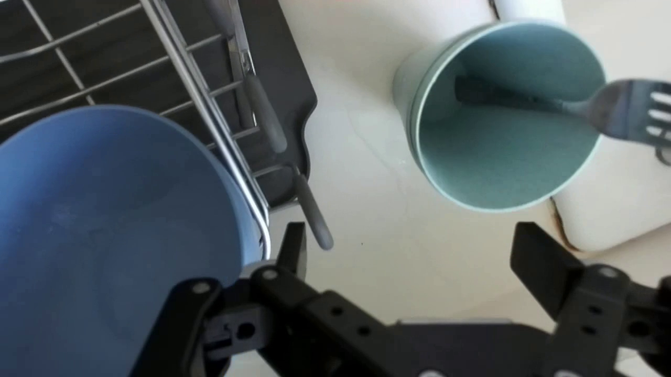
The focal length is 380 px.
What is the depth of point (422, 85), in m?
0.174
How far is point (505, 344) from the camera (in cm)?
8.8
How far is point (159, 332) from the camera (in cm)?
9.0
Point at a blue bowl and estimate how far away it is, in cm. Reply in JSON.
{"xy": [127, 221], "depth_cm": 24.8}
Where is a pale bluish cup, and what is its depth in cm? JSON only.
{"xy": [499, 156], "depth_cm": 22.2}
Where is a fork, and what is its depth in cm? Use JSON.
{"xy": [625, 110], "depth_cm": 16.1}
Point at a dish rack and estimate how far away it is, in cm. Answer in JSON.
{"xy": [259, 121], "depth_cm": 16.9}
